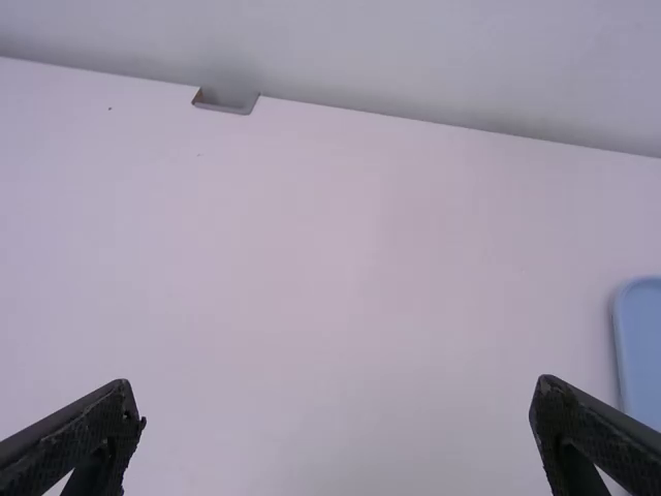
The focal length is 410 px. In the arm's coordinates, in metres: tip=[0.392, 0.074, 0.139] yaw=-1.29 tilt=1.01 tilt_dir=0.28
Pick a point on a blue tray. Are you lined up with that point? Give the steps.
Blue tray: at (636, 307)
Going straight down, the gripper lands at: (337, 465)
Offset right in the image ≈ 0.217 m
Offset up in the image ≈ 0.099 m
Image right, in the arm's axes = (cos(yaw), sin(yaw)) = (cos(-1.29), sin(-1.29)) = (0.277, -0.961)
Image up, in the arm's axes = (-sin(yaw), cos(yaw)) = (0.961, 0.277)
Move = offset right × image right + offset up × image up = 0.217 × (0.277, -0.961) + 0.099 × (0.961, 0.277) = (0.155, -0.181) m
Target = tip + move = (0.392, 0.074) + (0.155, -0.181) = (0.547, -0.107) m
Distance to move = √(0.155² + (-0.181)²) = 0.238 m
Lined up (within 0.02 m)? 0.238 ≥ 0.02, so no
